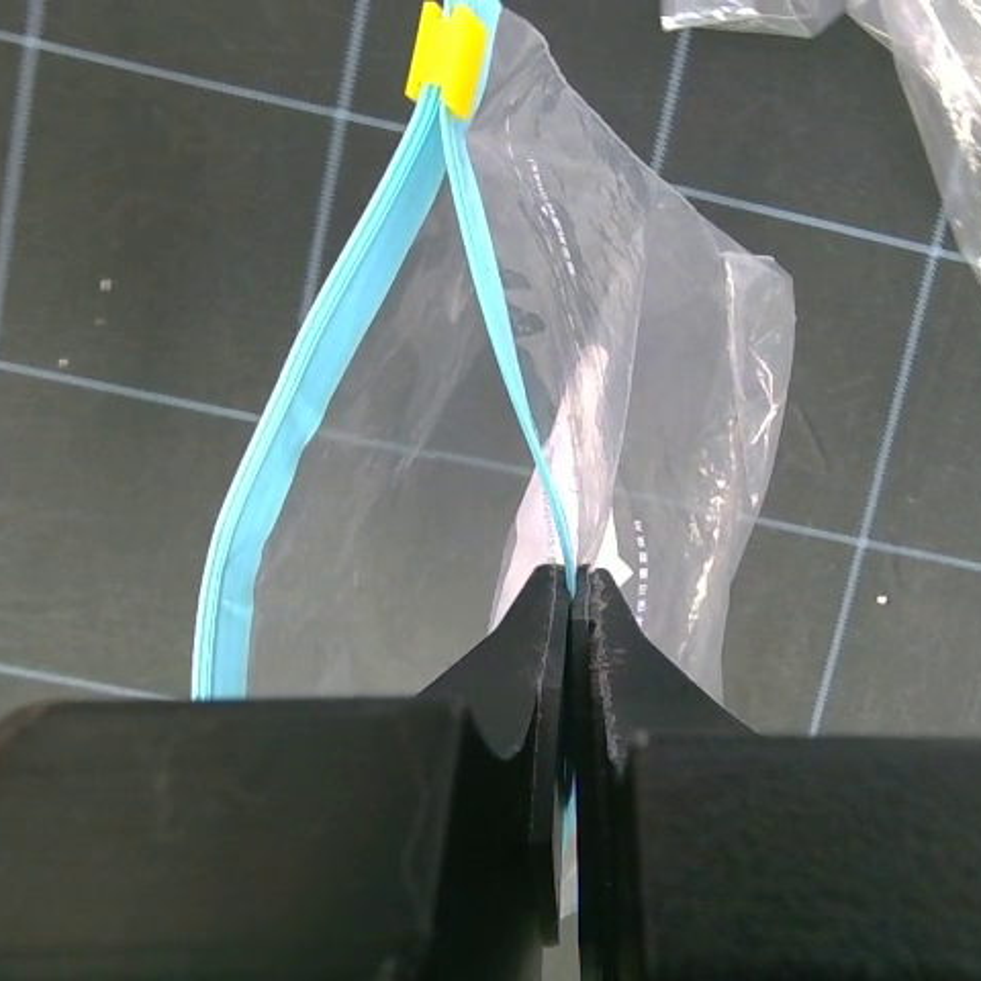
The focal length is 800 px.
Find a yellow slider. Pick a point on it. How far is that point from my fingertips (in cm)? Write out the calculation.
Where the fingertips would meet: at (570, 586), depth ≈ 14.9 cm
Yellow slider: at (448, 58), depth ≈ 12.1 cm
Ahead = object depth − fingertip depth = 12.1 − 14.9 = -2.8 cm
Right of the fingertips ≈ -1.8 cm
Down from the fingertips ≈ -8.3 cm
Total distance = √(ahead² + right² + down²) = √((-2.8)² + (-1.8)² + (-8.3)²) = 8.9 cm
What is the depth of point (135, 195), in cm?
27.0
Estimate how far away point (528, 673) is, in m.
0.090
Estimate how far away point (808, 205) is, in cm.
28.0
